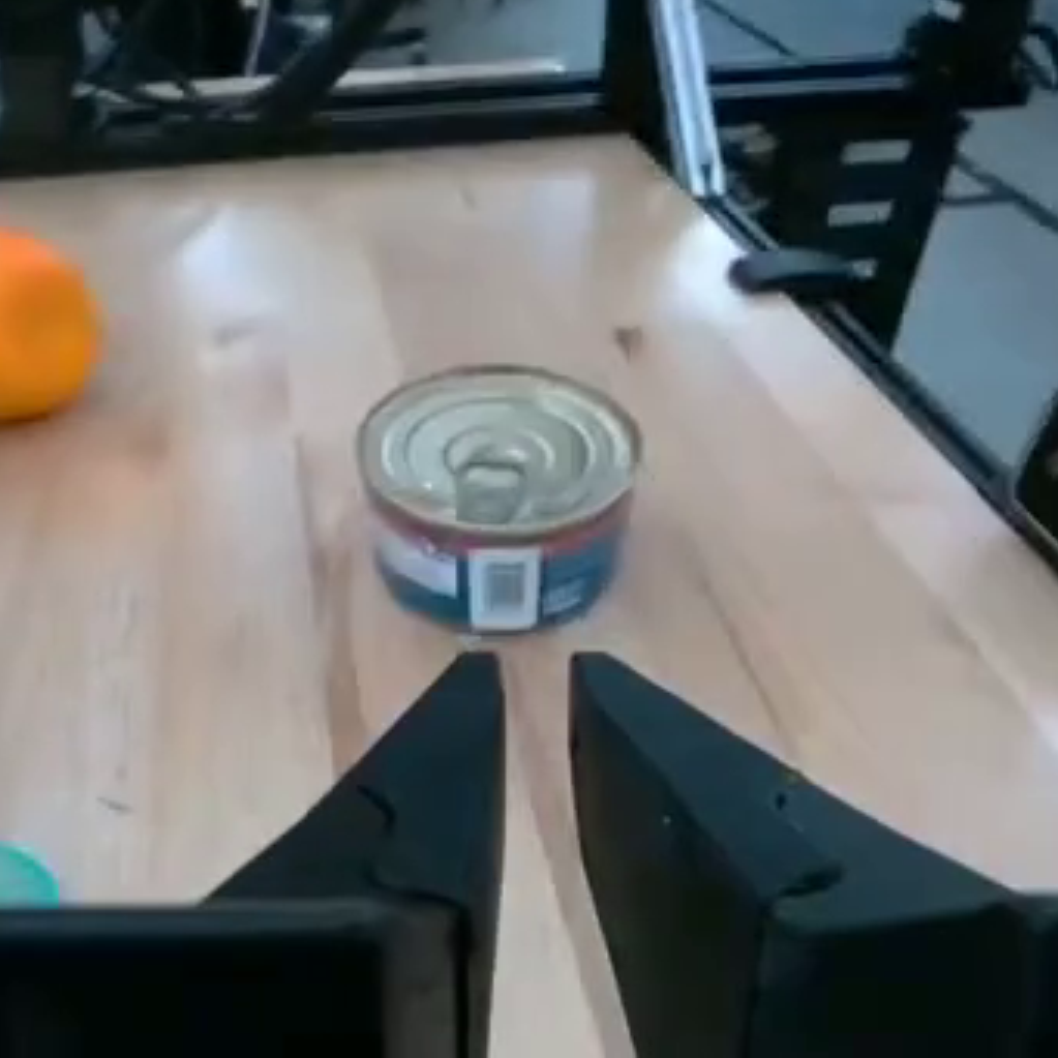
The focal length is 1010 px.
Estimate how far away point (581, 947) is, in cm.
22.7
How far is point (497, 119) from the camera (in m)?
0.638
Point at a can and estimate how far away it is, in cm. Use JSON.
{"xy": [497, 448], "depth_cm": 30.5}
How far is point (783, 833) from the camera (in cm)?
6.6
